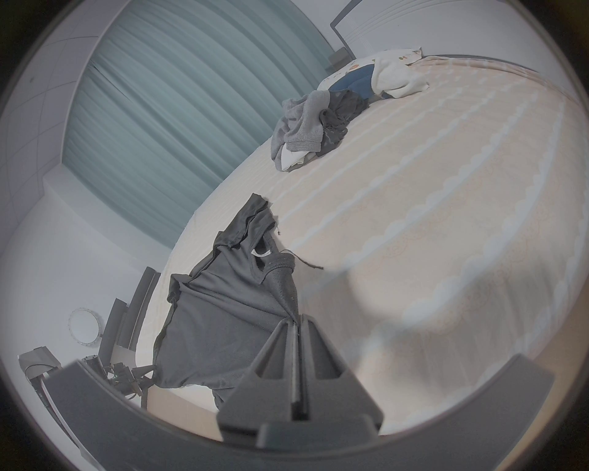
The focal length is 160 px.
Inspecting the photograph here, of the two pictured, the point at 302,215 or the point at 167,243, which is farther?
the point at 167,243

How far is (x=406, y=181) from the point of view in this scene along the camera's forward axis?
0.540 ft

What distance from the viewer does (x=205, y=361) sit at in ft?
0.656

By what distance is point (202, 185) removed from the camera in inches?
65.04

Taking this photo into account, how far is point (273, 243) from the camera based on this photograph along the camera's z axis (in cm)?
25.6

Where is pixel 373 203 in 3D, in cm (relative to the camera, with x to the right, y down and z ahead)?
(9.8, -3.9, 18.0)

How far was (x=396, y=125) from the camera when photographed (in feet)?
0.764

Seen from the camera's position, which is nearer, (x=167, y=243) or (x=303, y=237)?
(x=303, y=237)

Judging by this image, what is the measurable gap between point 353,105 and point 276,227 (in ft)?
1.305

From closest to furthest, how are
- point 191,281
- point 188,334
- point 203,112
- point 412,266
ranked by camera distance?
point 412,266 < point 188,334 < point 191,281 < point 203,112

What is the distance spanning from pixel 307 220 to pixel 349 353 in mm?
183

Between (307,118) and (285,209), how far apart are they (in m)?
0.213

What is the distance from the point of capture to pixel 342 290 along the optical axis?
14.8cm

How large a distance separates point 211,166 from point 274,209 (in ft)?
5.305

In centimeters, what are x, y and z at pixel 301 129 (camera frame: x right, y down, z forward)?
(1.6, -23.1, 30.7)

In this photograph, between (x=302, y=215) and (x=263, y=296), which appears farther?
(x=302, y=215)

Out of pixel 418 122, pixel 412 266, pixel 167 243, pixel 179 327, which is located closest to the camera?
pixel 412 266

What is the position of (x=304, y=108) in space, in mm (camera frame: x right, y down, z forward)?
(25, -293, 305)

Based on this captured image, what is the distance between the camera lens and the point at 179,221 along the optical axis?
6.349ft

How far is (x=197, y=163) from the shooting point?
4.806ft

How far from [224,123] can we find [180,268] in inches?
54.24

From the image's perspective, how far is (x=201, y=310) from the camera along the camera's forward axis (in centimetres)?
29.5

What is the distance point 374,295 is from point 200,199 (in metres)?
2.102
